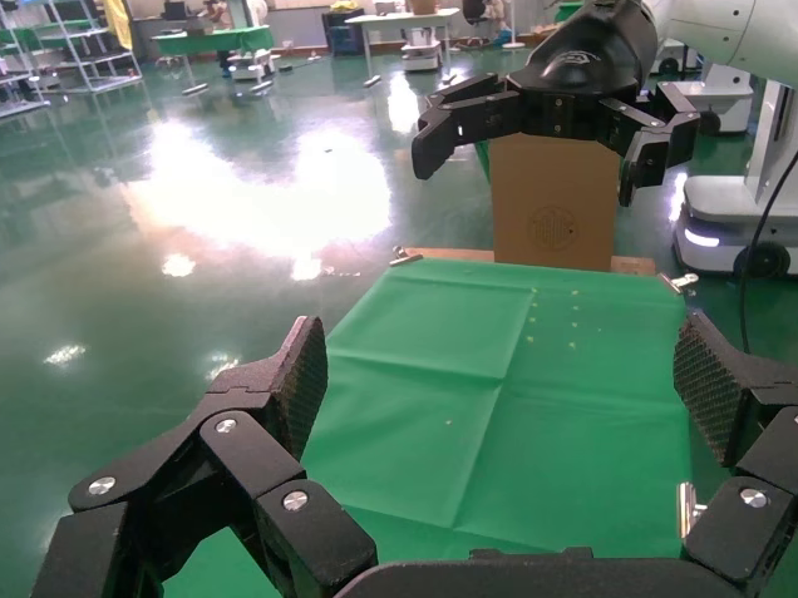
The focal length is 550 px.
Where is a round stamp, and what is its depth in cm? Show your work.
Location: (553, 227)
Opposite edges: (528, 228), (575, 228)
Apparent size = 575 - 528 = 47 px
True size ≈ 13.9 cm
Distance = focal length * true size / apparent size = 550 * 13.9 / 47 = 162.7 cm
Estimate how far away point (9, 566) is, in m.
1.33
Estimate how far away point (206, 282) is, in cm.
240.3
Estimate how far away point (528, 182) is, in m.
1.58
